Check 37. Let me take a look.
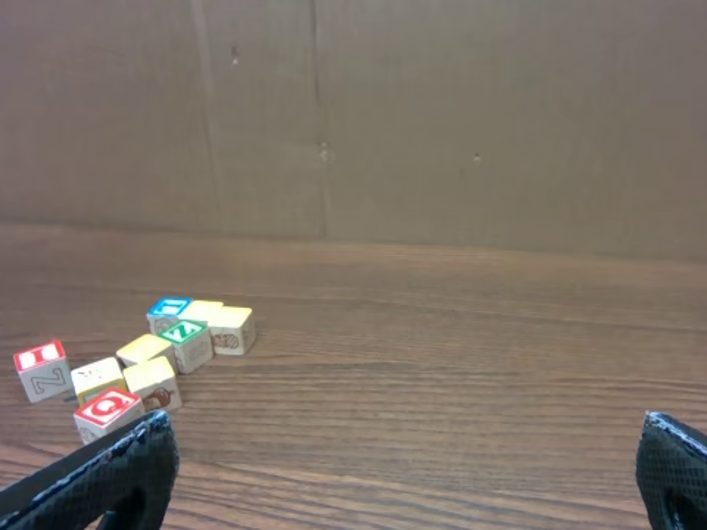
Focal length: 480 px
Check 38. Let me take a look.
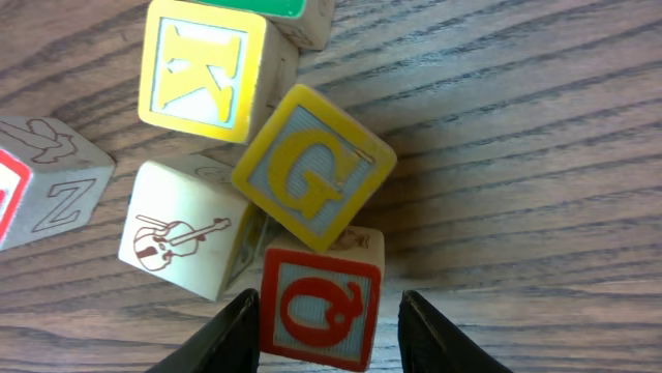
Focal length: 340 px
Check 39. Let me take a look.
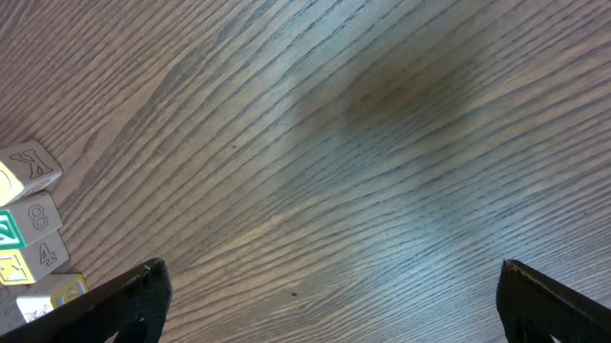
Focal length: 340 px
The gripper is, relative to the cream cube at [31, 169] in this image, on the right.
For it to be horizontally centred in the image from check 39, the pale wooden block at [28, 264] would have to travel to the right.
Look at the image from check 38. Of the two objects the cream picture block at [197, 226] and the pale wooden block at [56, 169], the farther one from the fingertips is the pale wooden block.
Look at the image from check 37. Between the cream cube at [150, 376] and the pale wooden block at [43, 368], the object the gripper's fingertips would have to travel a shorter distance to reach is the cream cube.
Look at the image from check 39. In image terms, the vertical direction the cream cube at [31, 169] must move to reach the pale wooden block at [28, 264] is down.
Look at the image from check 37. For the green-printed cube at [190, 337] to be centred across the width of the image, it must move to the right.
